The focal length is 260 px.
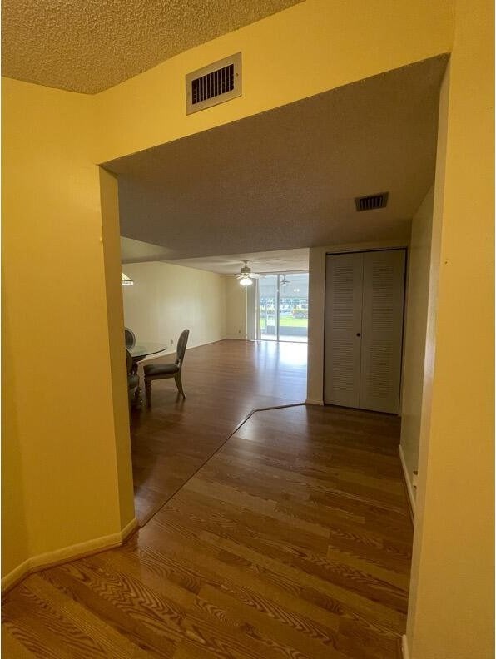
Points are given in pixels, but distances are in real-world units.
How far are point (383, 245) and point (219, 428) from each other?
290 cm

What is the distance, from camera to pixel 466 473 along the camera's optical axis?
0.76 meters

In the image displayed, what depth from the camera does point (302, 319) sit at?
29.0 ft

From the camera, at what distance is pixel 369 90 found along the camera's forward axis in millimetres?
844

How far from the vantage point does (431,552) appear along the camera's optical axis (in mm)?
819

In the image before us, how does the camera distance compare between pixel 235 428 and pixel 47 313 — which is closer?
pixel 47 313

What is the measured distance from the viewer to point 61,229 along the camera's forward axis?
1.25 meters

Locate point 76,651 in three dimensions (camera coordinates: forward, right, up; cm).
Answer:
(104, -69, -130)

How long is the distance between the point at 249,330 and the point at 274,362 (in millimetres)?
3139

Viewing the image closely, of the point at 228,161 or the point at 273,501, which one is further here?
the point at 273,501

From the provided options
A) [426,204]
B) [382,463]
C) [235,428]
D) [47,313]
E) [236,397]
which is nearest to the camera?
[47,313]

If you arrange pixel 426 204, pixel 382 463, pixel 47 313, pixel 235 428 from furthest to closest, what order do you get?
pixel 235 428, pixel 382 463, pixel 426 204, pixel 47 313

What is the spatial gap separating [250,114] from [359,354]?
2972 millimetres

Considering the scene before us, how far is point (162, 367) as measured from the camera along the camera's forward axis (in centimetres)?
374

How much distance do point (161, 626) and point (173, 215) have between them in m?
2.48

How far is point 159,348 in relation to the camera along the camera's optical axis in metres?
3.91

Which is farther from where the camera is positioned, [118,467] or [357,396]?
[357,396]

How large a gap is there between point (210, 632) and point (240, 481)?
0.97 meters

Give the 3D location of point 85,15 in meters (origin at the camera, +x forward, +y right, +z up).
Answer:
(0.85, -0.54, 1.05)

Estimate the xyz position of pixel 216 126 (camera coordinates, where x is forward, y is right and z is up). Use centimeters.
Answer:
(101, -12, 80)

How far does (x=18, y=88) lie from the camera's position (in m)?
1.15

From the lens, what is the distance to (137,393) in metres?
3.59

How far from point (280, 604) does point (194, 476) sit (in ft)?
3.59
